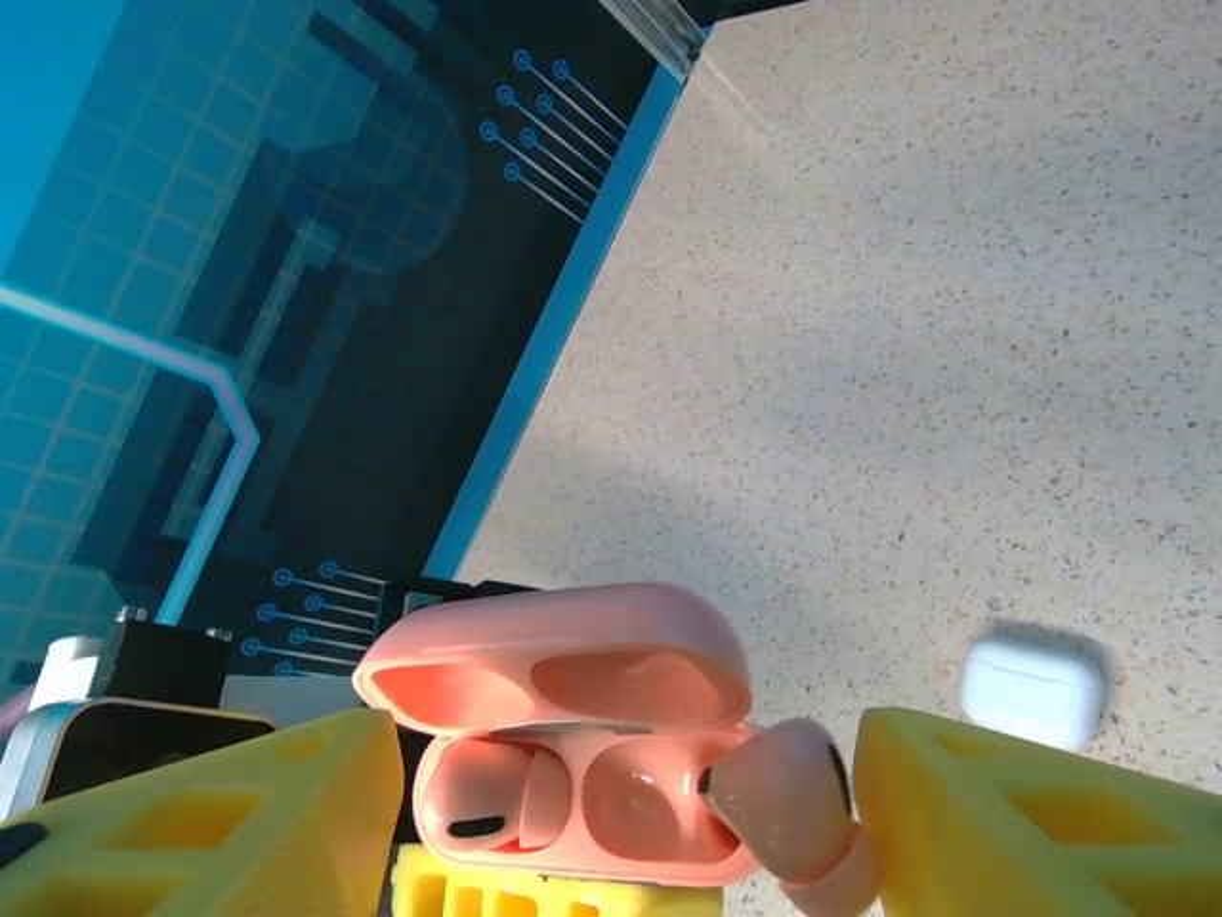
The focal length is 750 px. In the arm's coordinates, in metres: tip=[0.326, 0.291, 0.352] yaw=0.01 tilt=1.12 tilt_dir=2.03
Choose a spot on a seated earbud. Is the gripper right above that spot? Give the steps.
Seated earbud: pixel (480, 805)
Where the gripper would land: (665, 749)
Gap right in the image ≈ -0.025 m
Gap up in the image ≈ -0.006 m
Image right, in the arm's axes = (cos(yaw), sin(yaw)) = (cos(0.01), sin(0.01)) = (1.000, 0.010)
Image up, in the arm's axes = (-sin(yaw), cos(yaw)) = (-0.010, 1.000)
Move = gap right * image right + gap up * image up = -0.025 * (1.000, 0.010) + (-0.006) * (-0.010, 1.000) = (-0.025, -0.006) m
New position = tip + move = (0.326, 0.291) + (-0.025, -0.006) = (0.301, 0.285) m
Distance to move = sqrt((-0.025)^2 + (-0.006)^2) = 0.026 m
Lined up (within 0.02 m)? 0.026 >= 0.02, so no
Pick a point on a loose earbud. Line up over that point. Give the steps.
Loose earbud: pixel (783, 805)
Where the gripper would land: (665, 749)
Gap right in the image ≈ 0.019 m
Gap up in the image ≈ -0.007 m
Image right, in the arm's axes = (cos(yaw), sin(yaw)) = (cos(0.01), sin(0.01)) = (1.000, 0.010)
Image up, in the arm's axes = (-sin(yaw), cos(yaw)) = (-0.010, 1.000)
Move = gap right * image right + gap up * image up = 0.019 * (1.000, 0.010) + (-0.007) * (-0.010, 1.000) = (0.019, -0.007) m
New position = tip + move = (0.326, 0.291) + (0.019, -0.007) = (0.345, 0.284) m
Distance to move = sqrt(0.019^2 + (-0.007)^2) = 0.02025 m
Lined up before the move (within 0.02 m)? 0.02025 >= 0.02, so no
